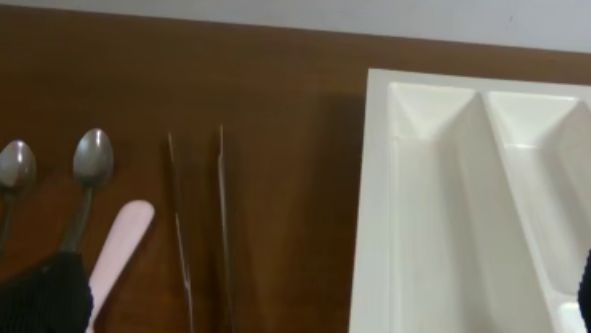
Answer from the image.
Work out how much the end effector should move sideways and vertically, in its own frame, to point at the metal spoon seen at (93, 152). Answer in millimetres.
177 left / 131 down
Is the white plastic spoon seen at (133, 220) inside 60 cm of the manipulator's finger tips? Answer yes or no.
Yes.
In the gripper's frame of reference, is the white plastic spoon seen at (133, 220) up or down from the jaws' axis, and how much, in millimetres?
148 down
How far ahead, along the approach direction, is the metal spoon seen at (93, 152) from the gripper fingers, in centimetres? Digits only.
24.4
